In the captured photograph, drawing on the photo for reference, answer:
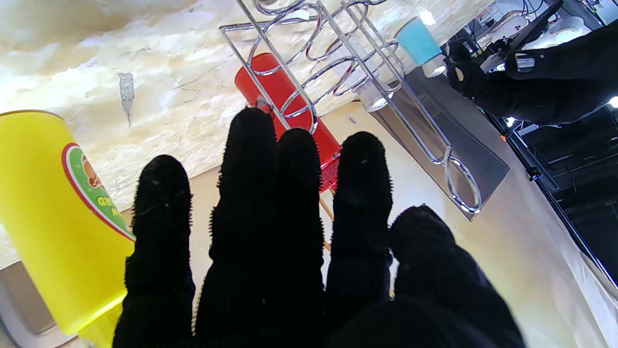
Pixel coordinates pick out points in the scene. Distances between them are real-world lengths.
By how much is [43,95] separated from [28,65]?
0.075 feet

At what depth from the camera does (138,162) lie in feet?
0.91

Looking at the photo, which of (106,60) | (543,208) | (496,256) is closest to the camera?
(106,60)

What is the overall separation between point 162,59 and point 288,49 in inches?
5.06

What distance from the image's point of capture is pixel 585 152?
400.9cm

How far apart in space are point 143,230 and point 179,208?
0.045ft

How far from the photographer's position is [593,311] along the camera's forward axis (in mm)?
729

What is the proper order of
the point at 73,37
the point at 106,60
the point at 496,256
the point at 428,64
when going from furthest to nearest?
1. the point at 496,256
2. the point at 428,64
3. the point at 106,60
4. the point at 73,37

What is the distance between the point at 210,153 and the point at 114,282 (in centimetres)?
28.2

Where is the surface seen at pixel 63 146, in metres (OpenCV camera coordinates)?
(-0.133, -0.015, 0.148)

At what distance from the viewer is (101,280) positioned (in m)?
0.13

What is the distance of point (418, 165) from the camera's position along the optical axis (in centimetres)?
68.4

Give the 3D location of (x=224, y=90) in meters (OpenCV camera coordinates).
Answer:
(-0.070, -0.079, 0.252)

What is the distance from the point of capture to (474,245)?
0.63 meters

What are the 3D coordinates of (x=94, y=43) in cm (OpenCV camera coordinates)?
(-10.2, -6.5, 13.2)

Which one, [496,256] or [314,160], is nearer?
[314,160]

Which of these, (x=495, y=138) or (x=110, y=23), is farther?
(x=495, y=138)

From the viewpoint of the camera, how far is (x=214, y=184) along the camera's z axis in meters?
0.47

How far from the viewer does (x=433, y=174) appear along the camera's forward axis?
683 mm

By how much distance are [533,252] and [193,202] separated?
2.927ft

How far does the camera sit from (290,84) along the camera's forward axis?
236mm

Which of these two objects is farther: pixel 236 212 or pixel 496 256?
pixel 496 256

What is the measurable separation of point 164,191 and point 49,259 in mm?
91
